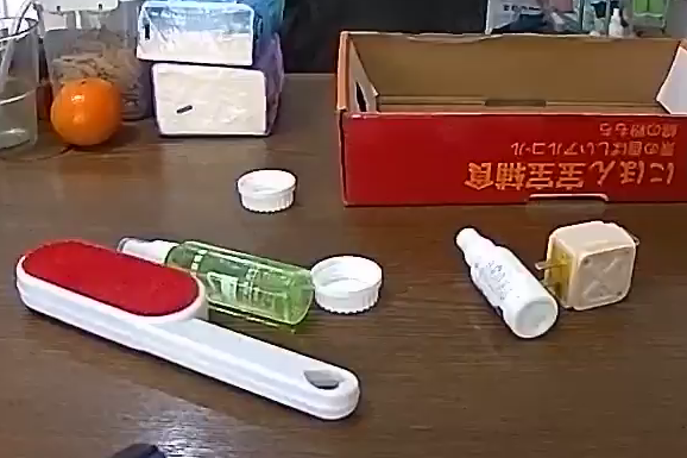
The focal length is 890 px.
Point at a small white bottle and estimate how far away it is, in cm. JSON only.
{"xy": [498, 274], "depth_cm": 50.5}
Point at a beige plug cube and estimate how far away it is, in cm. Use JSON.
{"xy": [591, 258], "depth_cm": 50.4}
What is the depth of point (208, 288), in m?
0.492
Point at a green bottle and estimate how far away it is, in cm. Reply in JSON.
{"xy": [240, 284], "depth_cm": 48.7}
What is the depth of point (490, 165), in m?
0.626
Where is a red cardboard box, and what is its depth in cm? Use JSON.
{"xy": [439, 119], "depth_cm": 60.5}
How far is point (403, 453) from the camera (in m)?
0.402
